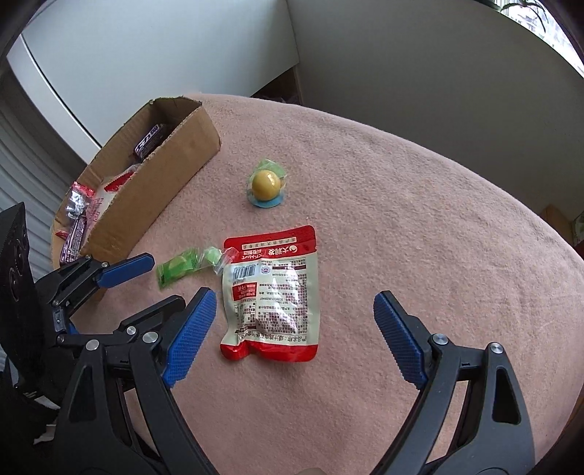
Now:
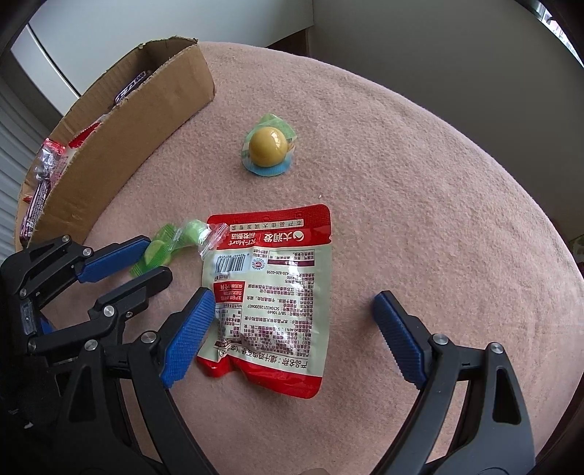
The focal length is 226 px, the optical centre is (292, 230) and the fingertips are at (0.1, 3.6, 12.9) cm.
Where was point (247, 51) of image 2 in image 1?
[242, 103]
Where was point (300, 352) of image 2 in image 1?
[301, 330]
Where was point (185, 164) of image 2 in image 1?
[204, 203]
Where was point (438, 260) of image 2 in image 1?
[406, 254]
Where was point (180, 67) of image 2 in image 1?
[191, 126]
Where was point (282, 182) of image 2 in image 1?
[278, 211]
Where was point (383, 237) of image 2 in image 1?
[357, 242]
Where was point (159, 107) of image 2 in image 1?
[178, 159]
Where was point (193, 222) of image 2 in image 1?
[209, 248]
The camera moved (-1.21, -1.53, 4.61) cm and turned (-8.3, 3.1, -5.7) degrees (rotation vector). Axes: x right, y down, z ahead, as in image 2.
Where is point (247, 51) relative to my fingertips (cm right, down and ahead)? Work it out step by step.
In image 1: (242, 103)
Lens distortion: too large to triangulate
Depth by eye ≈ 20.0 cm
Right of the camera ≈ -5.3 cm
Down from the camera ≈ -21.3 cm
Offset = (right, down, depth) - fingertips = (-5.3, -21.3, 20.0) - (0.1, 3.6, 12.9) = (-5.4, -24.9, 7.1) cm
Between the fingers? no
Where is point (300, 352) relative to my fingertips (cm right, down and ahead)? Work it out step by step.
In image 1: (301, 330)
Lens distortion: too large to triangulate
Depth by eye ≈ 10.0 cm
Right of the camera ≈ 0.4 cm
Down from the camera ≈ 6.0 cm
Offset = (right, down, depth) - fingertips = (0.4, 6.0, 10.0) - (0.1, 3.6, 12.9) = (0.3, 2.4, -2.9) cm
Between the fingers? maybe
